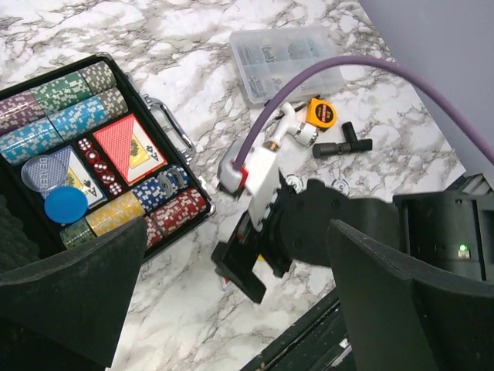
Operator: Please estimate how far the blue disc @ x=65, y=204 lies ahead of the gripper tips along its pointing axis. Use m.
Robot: Approx. 0.156 meters
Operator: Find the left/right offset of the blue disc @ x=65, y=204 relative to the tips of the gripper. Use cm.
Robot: Left 23.4 centimeters
